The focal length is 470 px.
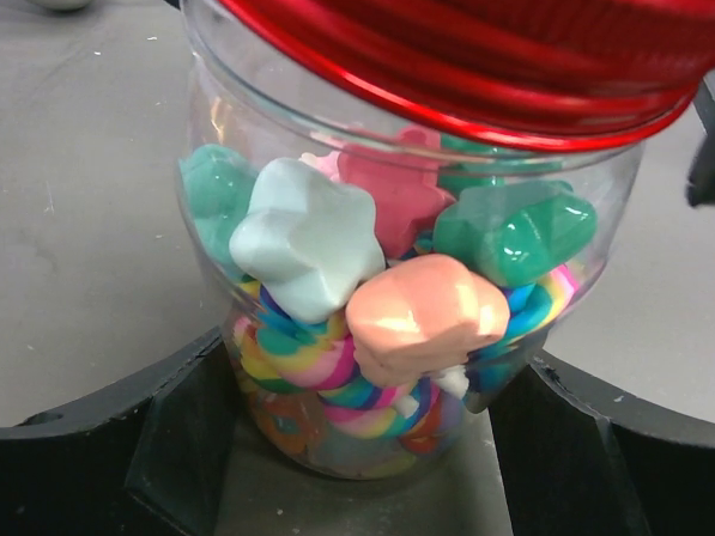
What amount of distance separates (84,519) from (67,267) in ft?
0.398

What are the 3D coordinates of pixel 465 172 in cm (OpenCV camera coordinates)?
(1.4, -1.3, 6.2)

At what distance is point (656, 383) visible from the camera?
0.534 ft

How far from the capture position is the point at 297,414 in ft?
0.327

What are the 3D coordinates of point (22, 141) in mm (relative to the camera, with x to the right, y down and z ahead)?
(-140, -53, 194)

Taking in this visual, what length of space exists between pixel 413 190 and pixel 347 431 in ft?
0.175

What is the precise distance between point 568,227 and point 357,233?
31mm

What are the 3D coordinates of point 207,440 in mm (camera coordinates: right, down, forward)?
(-36, 41, 111)

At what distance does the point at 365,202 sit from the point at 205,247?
0.090ft

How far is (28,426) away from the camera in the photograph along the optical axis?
6.8 centimetres

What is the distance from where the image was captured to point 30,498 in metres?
0.056

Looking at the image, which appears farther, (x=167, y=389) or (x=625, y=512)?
(x=167, y=389)

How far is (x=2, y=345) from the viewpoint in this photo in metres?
0.144

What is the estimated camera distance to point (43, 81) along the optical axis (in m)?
0.217

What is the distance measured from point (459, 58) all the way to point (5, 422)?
153 millimetres

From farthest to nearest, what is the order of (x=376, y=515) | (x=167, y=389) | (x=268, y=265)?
1. (x=376, y=515)
2. (x=167, y=389)
3. (x=268, y=265)

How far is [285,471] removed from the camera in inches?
5.22

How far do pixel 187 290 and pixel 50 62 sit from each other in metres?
0.154

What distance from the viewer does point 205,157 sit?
7.1 centimetres

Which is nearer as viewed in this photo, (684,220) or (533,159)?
(533,159)

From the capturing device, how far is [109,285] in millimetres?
160

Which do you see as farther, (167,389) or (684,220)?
(684,220)

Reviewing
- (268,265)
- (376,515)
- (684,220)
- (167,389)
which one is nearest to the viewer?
(268,265)
